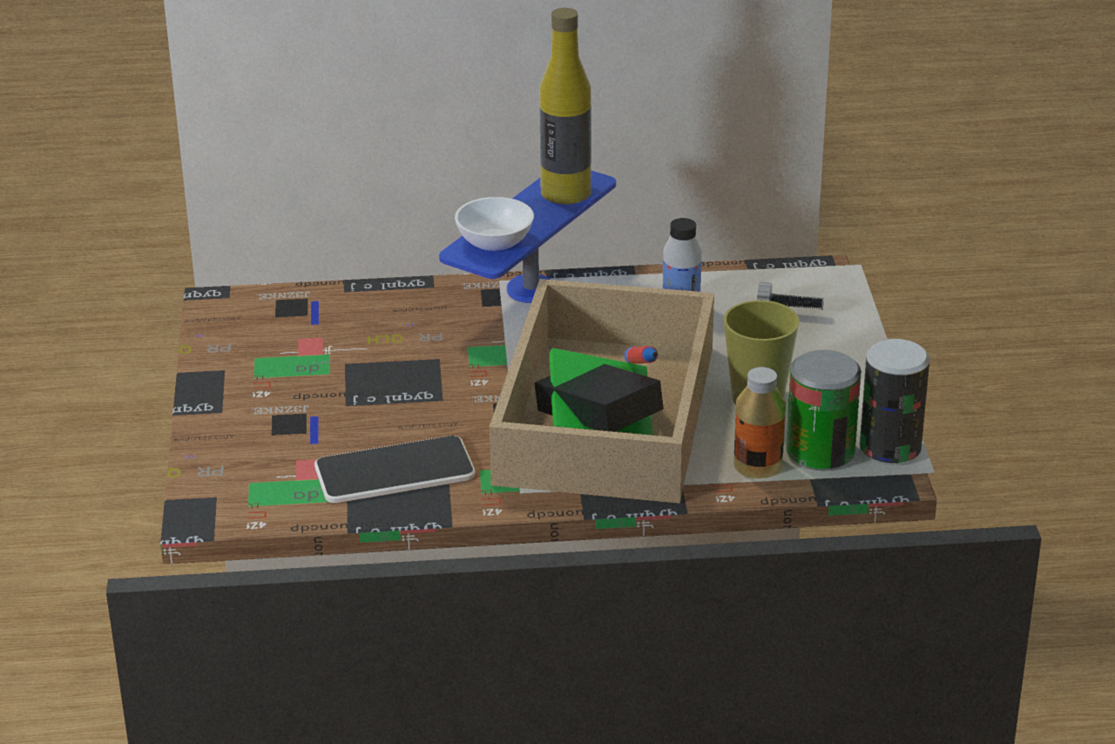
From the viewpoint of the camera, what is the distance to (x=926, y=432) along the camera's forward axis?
12.009ft

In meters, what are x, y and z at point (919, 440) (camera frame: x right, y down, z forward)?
(0.384, 0.072, 2.477)

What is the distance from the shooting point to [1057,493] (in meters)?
3.523

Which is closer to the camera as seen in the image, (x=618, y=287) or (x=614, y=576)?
(x=614, y=576)

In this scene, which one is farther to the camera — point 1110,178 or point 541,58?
point 1110,178

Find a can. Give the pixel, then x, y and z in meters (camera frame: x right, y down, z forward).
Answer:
(823, 409), at (0.276, 0.039, 2.428)

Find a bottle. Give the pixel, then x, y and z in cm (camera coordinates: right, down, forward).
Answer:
(565, 117), at (1.0, -29.3, 268.9)

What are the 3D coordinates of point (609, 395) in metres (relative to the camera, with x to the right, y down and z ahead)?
(0.055, 0.024, 2.461)

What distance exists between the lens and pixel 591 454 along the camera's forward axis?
2414 millimetres

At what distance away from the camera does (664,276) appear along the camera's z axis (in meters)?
2.718

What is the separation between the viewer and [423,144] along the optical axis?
2975 mm

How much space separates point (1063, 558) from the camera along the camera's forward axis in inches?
133.45

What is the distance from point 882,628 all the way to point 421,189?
3.653ft

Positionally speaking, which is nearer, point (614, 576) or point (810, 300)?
point (614, 576)

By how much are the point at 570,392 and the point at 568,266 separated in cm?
63.2

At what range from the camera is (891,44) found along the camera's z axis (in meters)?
4.833

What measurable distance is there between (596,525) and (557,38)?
23.22 inches

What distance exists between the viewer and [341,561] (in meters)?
3.329

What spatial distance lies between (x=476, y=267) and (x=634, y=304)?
18.4 cm
